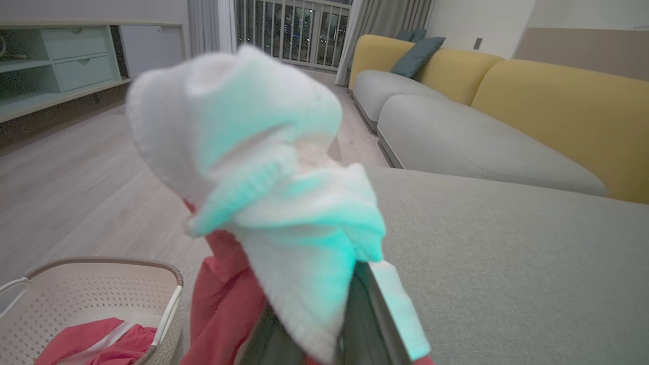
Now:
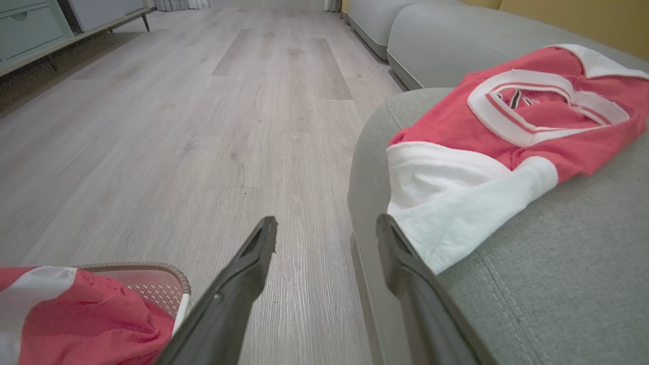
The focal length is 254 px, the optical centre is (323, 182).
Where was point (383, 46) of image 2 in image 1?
[375, 122]
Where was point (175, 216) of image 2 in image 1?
[177, 236]
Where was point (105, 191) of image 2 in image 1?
[124, 209]
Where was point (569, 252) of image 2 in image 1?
[399, 262]
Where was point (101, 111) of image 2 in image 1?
[131, 143]
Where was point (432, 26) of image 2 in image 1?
[409, 114]
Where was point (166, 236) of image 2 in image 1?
[167, 251]
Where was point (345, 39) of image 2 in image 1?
[346, 111]
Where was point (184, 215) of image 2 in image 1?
[184, 236]
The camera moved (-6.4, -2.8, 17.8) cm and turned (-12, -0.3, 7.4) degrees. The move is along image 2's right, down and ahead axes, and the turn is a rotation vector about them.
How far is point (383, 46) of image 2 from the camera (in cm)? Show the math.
Match in image 1: (375, 122)
Lens distortion: small
Corrected for the turn = (375, 122) rotated by (12, 0.3, -7.4) degrees = (368, 55)
Parallax in x = 368 - 383 = -15 px
Pixels from centre = 368 - 323 = 45 px
Depth = (focal length * move right - pixels from centre * move ahead) / parallax = (254 * (-6.4) - 45 * 17.8) / (-15) = (-1625.6 - 801) / (-15) = -2426.6 / (-15) = 161.8 cm
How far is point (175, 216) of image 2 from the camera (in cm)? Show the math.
Match in image 1: (177, 236)
Lens distortion: small
Corrected for the turn = (177, 236) rotated by (12, 0.3, -7.4) degrees = (188, 200)
Parallax in y = 200 - 216 = -16 px
Pixels from centre = 200 - 182 = 18 px
Depth = (focal length * move down - pixels from centre * move ahead) / parallax = (254 * (-2.8) - 18 * 17.8) / (-16) = (-711.2 - 320.4) / (-16) = -1031.6 / (-16) = 64.5 cm
